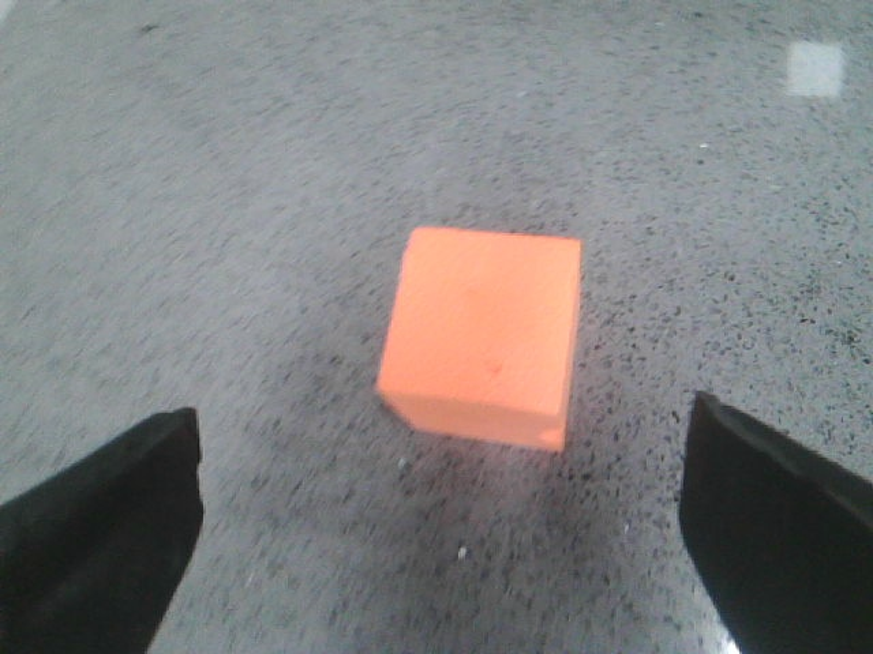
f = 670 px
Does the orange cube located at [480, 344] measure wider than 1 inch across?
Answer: Yes
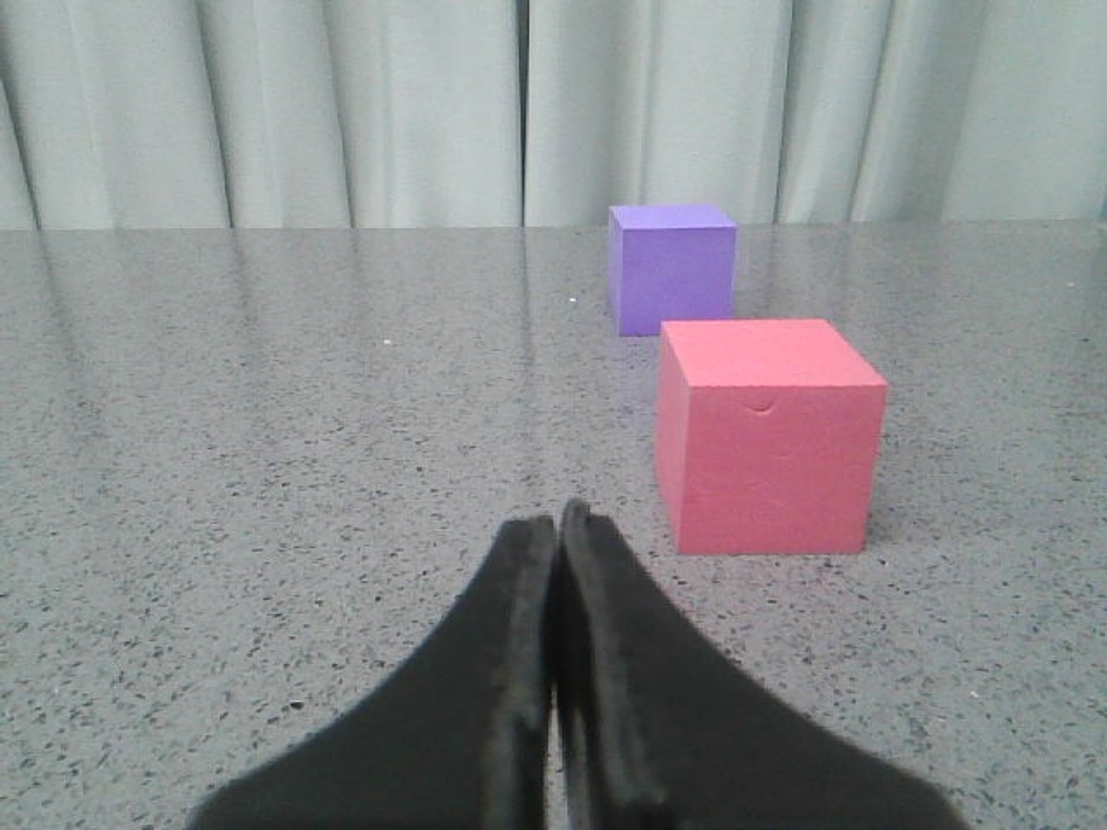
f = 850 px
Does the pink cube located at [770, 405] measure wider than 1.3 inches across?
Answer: Yes
